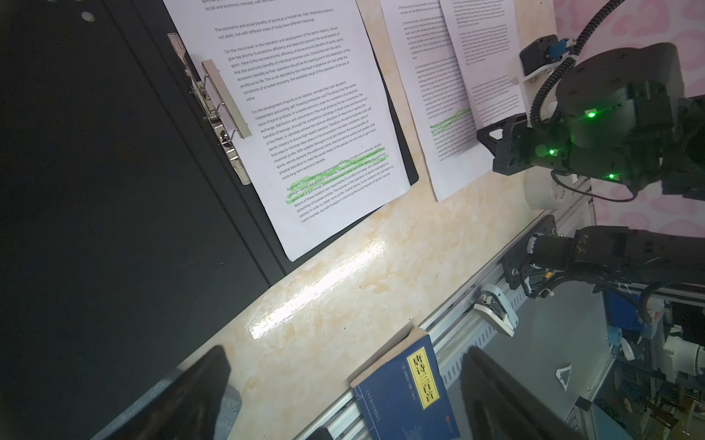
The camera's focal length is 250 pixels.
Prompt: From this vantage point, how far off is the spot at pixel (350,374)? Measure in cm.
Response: approx. 33.2 centimeters

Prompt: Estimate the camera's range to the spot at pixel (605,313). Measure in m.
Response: approx. 0.721 meters

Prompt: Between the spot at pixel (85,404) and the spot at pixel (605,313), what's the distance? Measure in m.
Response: approx. 1.116 meters

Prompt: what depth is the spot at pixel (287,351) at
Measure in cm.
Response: approx. 29.1 centimeters

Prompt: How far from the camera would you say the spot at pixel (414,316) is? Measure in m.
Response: approx. 0.381 meters

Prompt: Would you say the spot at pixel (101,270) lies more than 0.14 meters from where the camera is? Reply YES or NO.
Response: YES

